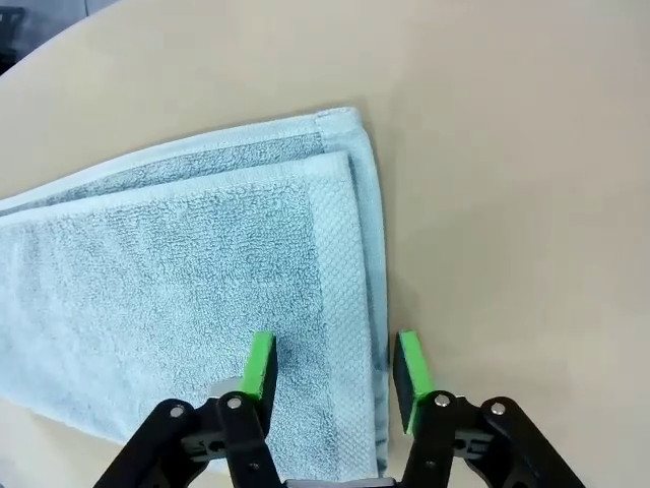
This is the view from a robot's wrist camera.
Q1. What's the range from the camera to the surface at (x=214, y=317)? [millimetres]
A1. 166 millimetres.

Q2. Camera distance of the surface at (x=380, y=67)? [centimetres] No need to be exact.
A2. 13 centimetres.

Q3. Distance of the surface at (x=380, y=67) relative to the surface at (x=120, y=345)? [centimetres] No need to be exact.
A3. 20 centimetres.

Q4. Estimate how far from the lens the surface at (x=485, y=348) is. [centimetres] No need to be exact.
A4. 15 centimetres.

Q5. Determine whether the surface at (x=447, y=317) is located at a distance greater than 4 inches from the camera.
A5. Yes.

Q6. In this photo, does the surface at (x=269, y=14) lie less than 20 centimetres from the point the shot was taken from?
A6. Yes.

